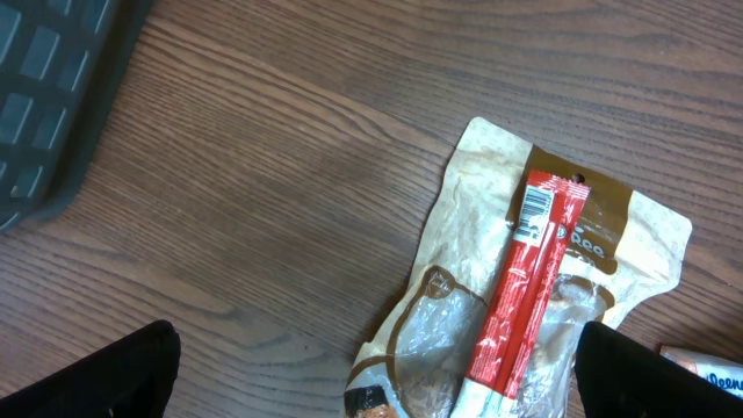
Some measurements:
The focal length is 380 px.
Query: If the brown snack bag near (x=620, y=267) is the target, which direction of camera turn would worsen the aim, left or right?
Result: left
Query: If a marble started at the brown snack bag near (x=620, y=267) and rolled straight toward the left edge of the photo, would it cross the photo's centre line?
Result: yes
